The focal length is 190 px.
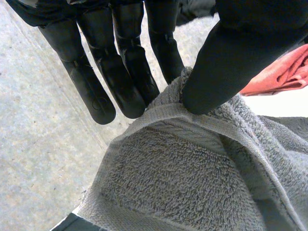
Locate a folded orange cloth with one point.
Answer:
(284,72)

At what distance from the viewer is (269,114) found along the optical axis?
508mm

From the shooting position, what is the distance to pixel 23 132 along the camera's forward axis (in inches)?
23.15

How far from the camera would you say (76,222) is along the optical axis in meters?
0.432

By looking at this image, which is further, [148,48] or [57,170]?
[148,48]

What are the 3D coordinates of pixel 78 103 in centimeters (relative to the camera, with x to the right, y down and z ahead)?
(-27.3, -4.8, 67.4)

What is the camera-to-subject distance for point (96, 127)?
2.293 feet

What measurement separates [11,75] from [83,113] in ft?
0.797

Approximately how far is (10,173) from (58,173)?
13.2 cm

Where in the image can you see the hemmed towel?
[183, 178]

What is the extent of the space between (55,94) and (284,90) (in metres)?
0.743

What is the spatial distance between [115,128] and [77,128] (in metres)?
0.141

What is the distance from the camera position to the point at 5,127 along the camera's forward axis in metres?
0.566

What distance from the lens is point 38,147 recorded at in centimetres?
60.5

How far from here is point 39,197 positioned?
1.965 feet

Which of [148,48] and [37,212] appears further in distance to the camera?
[148,48]

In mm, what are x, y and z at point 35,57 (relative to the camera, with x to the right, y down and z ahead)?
(-391, -198, 617)

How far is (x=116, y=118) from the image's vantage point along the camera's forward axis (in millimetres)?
741

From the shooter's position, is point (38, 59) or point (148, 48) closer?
point (38, 59)
